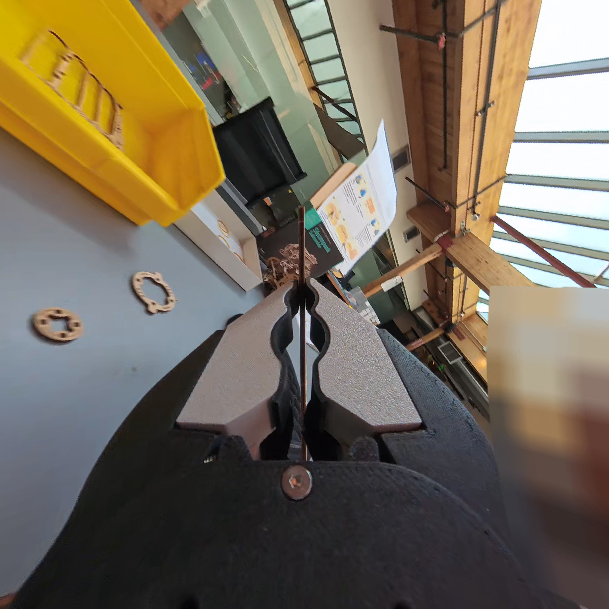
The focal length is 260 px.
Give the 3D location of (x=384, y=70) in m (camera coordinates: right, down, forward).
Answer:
(1.166, -3.393, 3.706)

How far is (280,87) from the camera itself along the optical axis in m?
3.550

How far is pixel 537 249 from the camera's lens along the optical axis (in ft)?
14.066

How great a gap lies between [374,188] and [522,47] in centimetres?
393.0

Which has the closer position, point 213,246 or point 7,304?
point 7,304

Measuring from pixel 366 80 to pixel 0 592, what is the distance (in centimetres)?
508.3

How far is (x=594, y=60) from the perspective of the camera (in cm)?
288.2

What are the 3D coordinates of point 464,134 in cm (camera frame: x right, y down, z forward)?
(217.2, -230.6, 346.8)

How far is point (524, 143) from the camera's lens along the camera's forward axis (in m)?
3.943

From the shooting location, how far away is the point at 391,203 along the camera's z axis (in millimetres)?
922

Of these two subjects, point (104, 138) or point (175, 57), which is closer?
point (104, 138)

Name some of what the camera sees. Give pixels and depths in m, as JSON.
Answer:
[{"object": "plywood parts sheet", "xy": [301, 250], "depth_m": 0.142}]

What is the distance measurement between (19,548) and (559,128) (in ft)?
18.509

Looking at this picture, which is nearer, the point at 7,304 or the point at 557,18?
the point at 7,304

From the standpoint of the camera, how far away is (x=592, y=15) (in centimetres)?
264.4

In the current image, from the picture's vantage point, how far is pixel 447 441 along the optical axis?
0.060 meters

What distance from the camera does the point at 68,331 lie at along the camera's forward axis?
0.491ft

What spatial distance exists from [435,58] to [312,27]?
1685mm
